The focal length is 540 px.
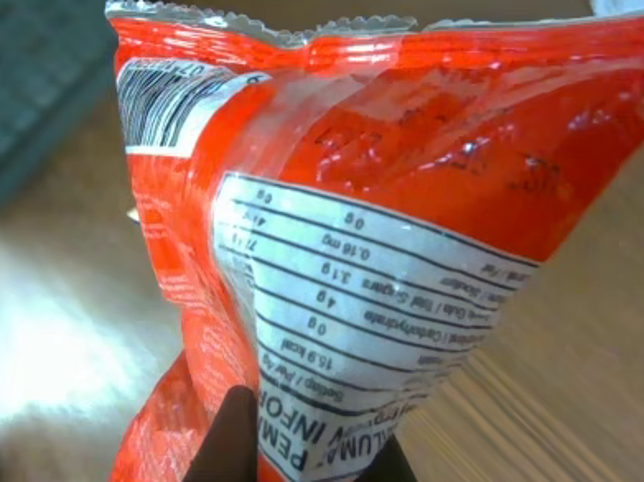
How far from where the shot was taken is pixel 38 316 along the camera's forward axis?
19.87 inches

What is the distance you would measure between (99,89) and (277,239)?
628mm

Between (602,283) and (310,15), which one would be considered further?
(310,15)

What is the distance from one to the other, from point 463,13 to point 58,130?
463 mm

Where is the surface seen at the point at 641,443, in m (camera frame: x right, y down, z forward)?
(0.166, 0.106, 0.289)

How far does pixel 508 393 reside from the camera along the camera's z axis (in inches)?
12.69

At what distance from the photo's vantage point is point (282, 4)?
0.570m

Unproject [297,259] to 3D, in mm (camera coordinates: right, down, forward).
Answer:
(-3, 2, 68)

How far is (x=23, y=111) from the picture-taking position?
0.565 meters

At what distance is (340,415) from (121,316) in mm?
437

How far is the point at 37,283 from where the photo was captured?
0.526m

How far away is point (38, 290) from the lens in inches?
20.51

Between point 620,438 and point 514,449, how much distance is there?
5.4 centimetres

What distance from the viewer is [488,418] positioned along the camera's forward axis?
0.321 m

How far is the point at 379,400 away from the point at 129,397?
0.404 metres

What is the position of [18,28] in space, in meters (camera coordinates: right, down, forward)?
(-0.303, -0.212, 0.510)

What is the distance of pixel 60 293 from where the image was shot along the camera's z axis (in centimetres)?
50.6

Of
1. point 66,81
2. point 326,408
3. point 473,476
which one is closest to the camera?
point 326,408

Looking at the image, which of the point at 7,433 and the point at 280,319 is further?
the point at 7,433

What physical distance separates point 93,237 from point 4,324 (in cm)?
12.4

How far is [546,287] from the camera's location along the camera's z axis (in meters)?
0.340

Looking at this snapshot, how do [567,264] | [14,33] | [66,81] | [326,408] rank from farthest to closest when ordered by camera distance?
[66,81], [14,33], [567,264], [326,408]

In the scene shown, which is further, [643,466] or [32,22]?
[32,22]
